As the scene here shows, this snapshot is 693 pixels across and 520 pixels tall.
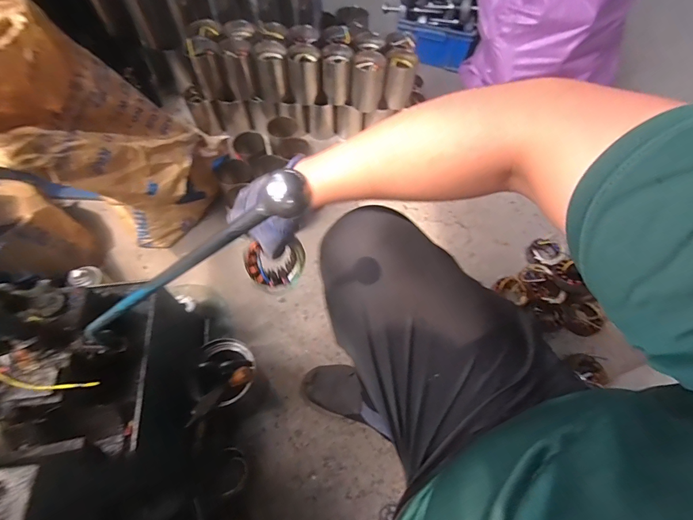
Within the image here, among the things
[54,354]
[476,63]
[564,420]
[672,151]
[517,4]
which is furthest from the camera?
[476,63]

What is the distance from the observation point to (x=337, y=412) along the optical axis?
0.734 meters

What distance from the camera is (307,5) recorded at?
42.47 inches

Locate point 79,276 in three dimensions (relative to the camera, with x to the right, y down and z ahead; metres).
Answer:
(-0.528, 0.034, 0.706)

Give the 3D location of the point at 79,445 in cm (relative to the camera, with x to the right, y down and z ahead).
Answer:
(-31.3, 21.8, 42.0)

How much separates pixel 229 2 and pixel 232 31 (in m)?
0.117

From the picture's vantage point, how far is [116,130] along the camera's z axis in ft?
2.526

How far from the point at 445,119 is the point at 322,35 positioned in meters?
0.935

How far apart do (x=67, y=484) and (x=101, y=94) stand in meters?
0.684

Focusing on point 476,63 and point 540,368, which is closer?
point 540,368

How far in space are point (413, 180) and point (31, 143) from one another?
620 mm

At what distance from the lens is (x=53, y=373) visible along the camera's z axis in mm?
453

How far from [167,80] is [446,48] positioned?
1008mm

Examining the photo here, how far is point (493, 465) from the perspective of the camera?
0.998 ft

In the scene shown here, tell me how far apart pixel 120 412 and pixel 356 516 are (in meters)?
0.469

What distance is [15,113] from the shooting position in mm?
592

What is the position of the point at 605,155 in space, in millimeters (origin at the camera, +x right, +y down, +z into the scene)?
(153, -62, 212)

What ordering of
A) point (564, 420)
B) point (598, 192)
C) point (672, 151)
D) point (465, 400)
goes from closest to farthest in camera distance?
point (672, 151) → point (598, 192) → point (564, 420) → point (465, 400)

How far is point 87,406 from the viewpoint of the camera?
49.8 centimetres

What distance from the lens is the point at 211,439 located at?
2.256ft

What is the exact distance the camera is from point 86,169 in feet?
2.098

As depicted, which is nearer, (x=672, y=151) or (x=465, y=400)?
(x=672, y=151)
